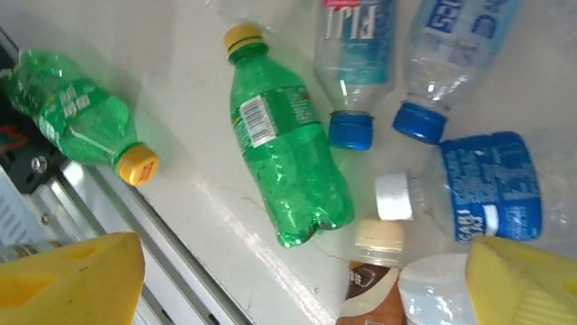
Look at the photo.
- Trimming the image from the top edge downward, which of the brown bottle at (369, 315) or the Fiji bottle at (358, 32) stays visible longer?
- the brown bottle
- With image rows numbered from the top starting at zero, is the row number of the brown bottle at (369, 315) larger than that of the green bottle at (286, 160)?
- yes
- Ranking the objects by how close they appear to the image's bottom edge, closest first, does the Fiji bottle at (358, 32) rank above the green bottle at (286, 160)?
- no
